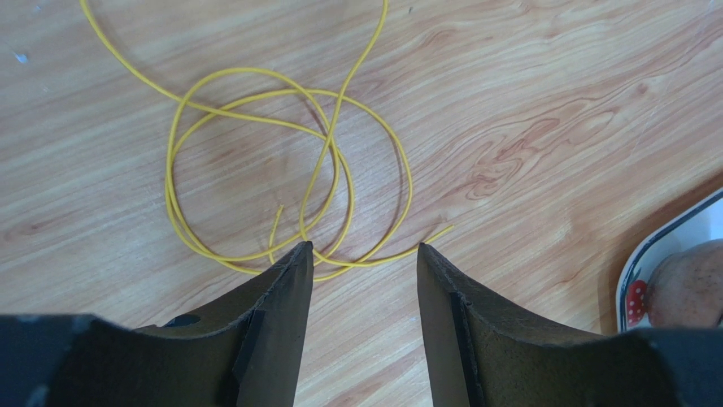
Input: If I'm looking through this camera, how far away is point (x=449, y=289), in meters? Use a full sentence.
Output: The distance from the camera to point (x=449, y=289) is 0.096 m.
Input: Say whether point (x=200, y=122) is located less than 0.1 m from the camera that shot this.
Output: no
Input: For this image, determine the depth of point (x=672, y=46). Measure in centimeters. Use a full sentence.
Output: Measured from the camera, point (x=672, y=46) is 26.2 cm away.
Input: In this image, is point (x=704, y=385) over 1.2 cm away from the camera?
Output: yes
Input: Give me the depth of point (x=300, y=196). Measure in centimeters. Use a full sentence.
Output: Point (x=300, y=196) is at a depth of 19.0 cm.
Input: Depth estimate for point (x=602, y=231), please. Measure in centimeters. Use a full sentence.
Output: From the viewpoint of this photo, point (x=602, y=231) is 28.8 cm away.
